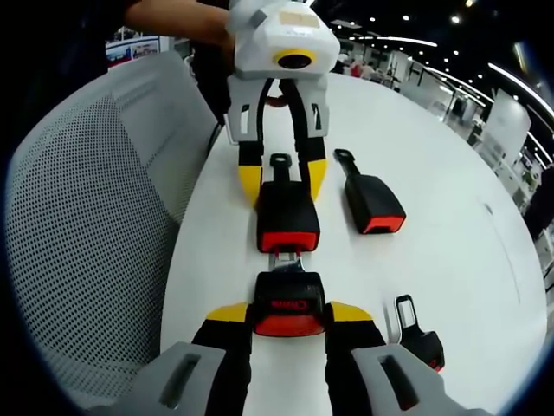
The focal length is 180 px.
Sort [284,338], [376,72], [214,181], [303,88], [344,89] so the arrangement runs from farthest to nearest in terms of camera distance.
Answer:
[376,72]
[344,89]
[214,181]
[303,88]
[284,338]

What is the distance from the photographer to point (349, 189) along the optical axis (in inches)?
7.89

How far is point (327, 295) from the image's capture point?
0.469ft

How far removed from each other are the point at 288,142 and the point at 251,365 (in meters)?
0.301

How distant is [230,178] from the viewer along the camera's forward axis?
22.6 cm

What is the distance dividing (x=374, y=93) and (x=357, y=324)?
109.3cm

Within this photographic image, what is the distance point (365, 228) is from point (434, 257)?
0.372 ft

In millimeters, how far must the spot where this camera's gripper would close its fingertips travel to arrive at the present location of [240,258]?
60

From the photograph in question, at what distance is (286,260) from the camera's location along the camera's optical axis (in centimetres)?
15.1

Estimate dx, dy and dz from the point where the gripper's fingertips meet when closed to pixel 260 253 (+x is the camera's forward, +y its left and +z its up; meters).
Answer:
(0.040, 0.024, 0.027)

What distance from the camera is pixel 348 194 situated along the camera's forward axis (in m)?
0.205

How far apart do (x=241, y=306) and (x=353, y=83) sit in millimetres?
1241

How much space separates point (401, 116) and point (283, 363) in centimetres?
78.3

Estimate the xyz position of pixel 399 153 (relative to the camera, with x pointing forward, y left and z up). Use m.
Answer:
(0.311, -0.242, 0.127)

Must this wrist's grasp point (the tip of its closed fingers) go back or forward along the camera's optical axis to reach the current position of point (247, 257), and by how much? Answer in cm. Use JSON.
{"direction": "forward", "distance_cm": 3.6}

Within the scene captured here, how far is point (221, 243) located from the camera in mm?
169

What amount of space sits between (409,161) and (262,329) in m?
0.381

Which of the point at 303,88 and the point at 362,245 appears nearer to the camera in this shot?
the point at 303,88

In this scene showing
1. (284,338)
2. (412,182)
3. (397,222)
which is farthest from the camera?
(412,182)

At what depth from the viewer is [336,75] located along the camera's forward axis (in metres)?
1.008

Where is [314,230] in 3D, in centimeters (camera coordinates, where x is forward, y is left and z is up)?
(14.7, -2.6, -1.3)

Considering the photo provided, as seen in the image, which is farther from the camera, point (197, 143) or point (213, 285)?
point (197, 143)

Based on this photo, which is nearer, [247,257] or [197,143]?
[247,257]

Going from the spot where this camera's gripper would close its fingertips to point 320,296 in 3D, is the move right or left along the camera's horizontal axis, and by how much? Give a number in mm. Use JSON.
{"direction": "right", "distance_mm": 21}

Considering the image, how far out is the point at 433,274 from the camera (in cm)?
15.3

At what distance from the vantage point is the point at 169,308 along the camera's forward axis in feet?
0.404

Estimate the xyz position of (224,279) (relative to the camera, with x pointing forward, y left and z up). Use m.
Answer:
(0.147, 0.050, -0.055)
